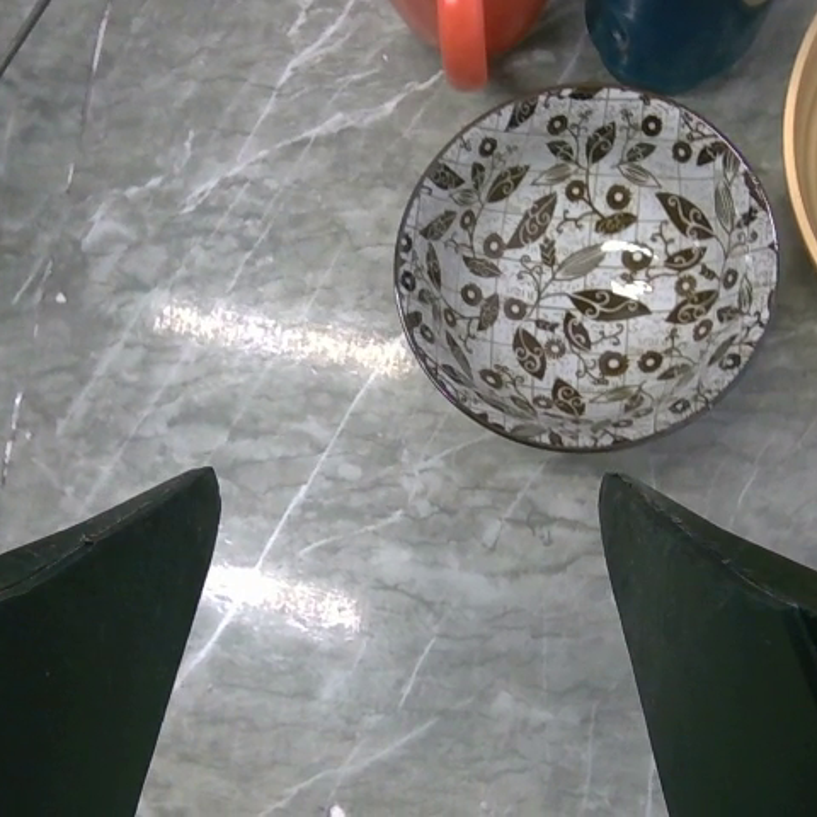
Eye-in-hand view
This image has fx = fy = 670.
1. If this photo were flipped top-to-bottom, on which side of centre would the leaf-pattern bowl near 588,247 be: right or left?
right
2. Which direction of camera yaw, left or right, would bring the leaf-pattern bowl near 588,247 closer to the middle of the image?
right
